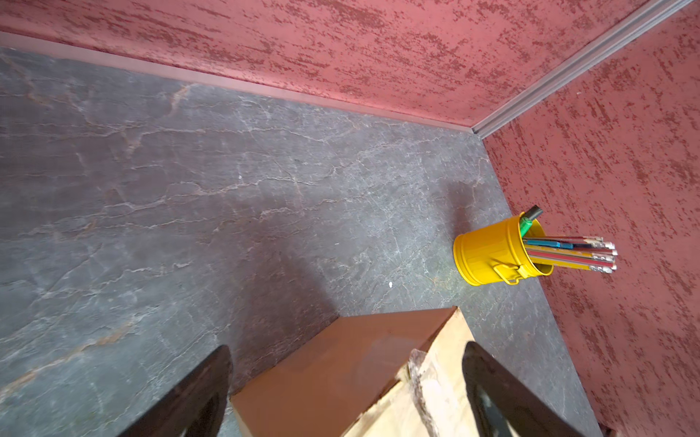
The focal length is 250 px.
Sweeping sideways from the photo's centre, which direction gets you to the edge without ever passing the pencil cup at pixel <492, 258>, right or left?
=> Left.
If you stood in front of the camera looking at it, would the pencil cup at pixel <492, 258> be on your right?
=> No.
